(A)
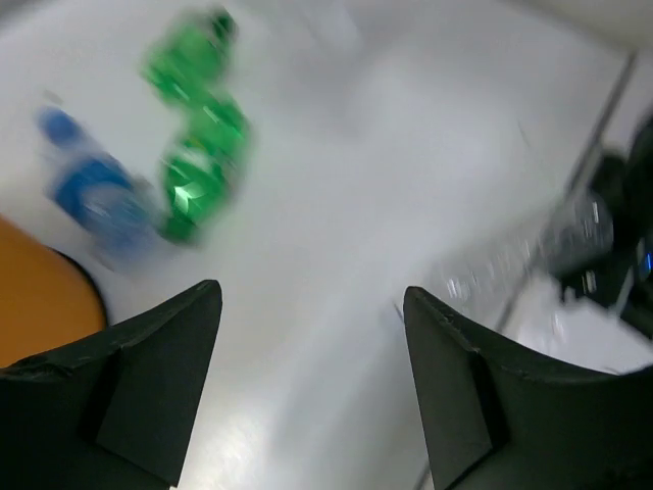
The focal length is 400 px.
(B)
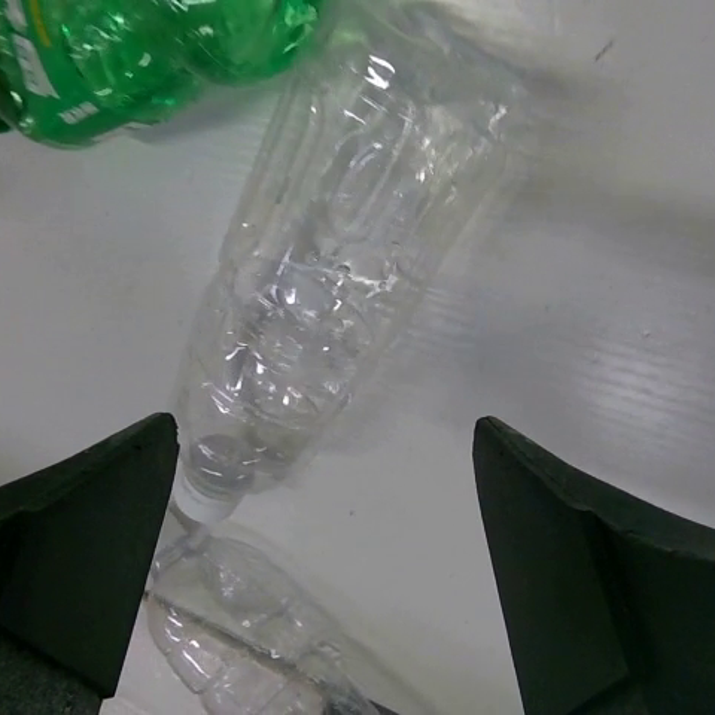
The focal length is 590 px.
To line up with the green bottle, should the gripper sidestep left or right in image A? Left
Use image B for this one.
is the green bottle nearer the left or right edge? Left
